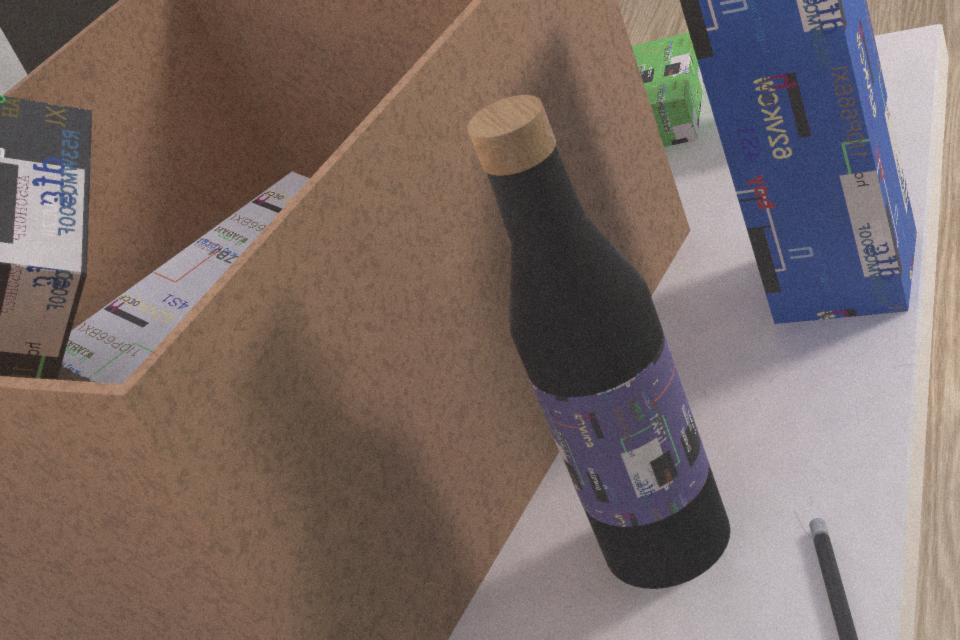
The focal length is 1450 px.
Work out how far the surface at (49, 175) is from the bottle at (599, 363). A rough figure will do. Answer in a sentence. The 3D distance between the surface at (49, 175) and the bottle at (599, 363) comes to 258 mm.
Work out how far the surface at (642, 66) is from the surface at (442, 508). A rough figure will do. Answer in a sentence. The 3D distance between the surface at (642, 66) and the surface at (442, 508) comes to 444 mm.
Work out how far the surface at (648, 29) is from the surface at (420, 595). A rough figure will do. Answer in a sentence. The 3D distance between the surface at (648, 29) and the surface at (420, 595) comes to 2166 mm.
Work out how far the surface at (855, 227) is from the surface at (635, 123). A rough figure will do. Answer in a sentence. The 3D distance between the surface at (855, 227) and the surface at (635, 123) comes to 150 mm.
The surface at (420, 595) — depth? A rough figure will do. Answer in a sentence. The distance between the lens and the surface at (420, 595) is 653 mm.
